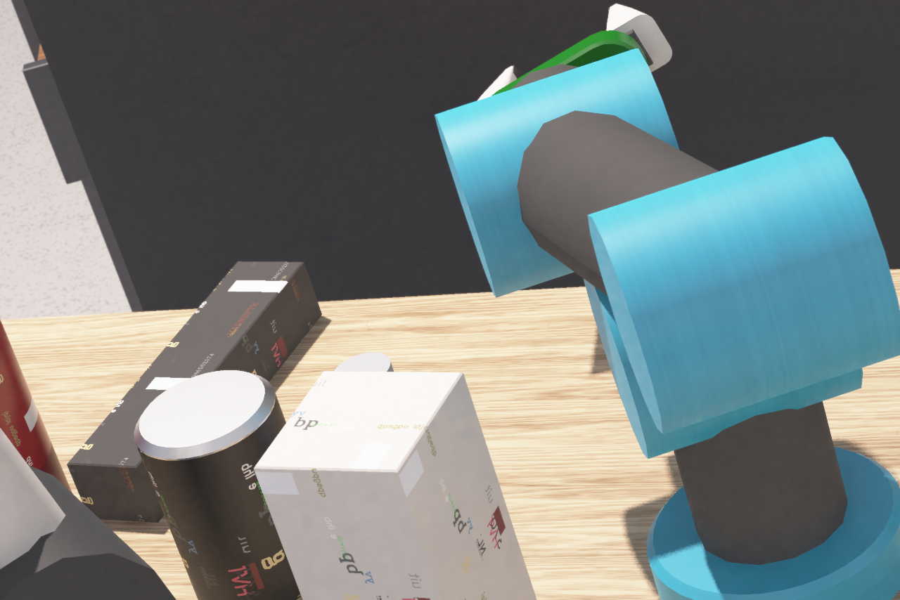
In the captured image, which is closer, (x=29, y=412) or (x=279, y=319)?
(x=29, y=412)

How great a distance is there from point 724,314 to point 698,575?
0.826 ft

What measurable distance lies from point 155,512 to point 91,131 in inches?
19.34

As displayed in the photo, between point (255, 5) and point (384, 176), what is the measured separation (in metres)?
0.14

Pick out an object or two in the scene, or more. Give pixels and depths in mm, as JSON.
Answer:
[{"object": "box", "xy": [209, 341], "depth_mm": 1665}]

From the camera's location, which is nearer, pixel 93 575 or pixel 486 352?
pixel 93 575

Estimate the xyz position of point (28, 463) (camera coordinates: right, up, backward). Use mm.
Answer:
(-229, -89, -1586)

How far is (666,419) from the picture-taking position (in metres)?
1.16

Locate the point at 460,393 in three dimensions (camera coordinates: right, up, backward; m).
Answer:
(0.005, -0.039, -1.209)

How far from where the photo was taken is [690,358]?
1144mm

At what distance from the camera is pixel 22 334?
1.81m

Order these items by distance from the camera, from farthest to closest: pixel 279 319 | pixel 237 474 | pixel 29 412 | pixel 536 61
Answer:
pixel 536 61 > pixel 279 319 > pixel 29 412 > pixel 237 474

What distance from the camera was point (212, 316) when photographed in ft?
5.54

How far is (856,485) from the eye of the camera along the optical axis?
138.6 centimetres

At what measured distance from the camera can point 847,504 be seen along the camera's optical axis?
1.38 meters

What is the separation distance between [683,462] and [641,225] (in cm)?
22.1

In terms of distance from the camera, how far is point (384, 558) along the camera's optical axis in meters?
1.19

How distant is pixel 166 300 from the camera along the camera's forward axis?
2.08 meters
